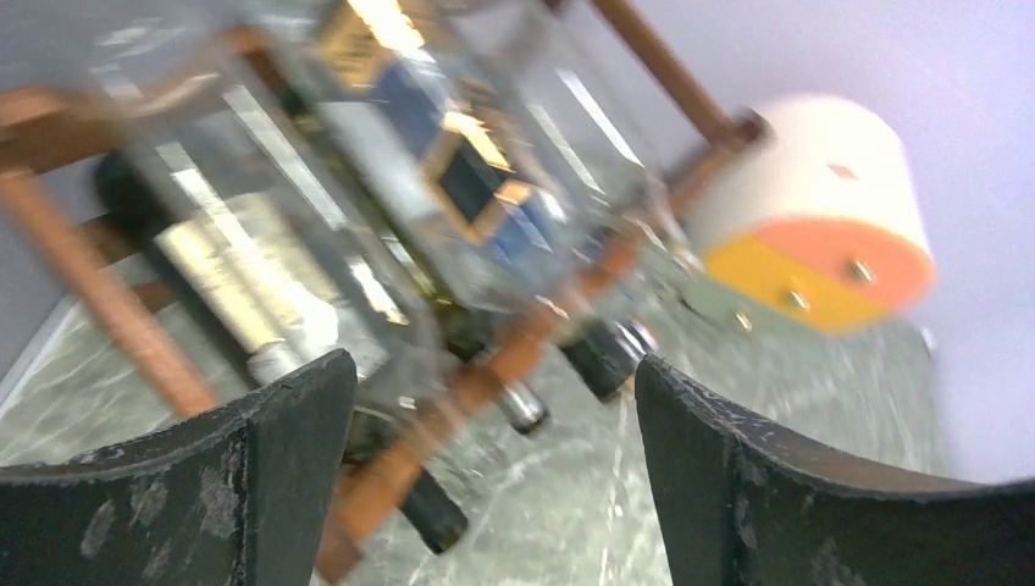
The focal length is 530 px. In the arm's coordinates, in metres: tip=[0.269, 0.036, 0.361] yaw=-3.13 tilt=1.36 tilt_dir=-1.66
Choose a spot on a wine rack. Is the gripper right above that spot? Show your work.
Wine rack: at (55, 128)
Where the gripper would land: (397, 430)
Error right in the image ~ -0.159 m
Error up in the image ~ 0.103 m
Image right, in the arm's axes = (cos(yaw), sin(yaw)) = (cos(-3.13), sin(-3.13)) = (-1.000, -0.012)
Image up, in the arm's axes = (-sin(yaw), cos(yaw)) = (0.012, -1.000)
Move = error right * image right + error up * image up = -0.159 * (-1.000, -0.012) + 0.103 * (0.012, -1.000) = (0.160, -0.101) m
Target = tip + move = (0.269, 0.036) + (0.160, -0.101) = (0.429, -0.065) m
Distance to move = sqrt(0.160**2 + (-0.101)**2) = 0.189 m
Lined up (within 0.02 m)? 0.189 >= 0.02, so no
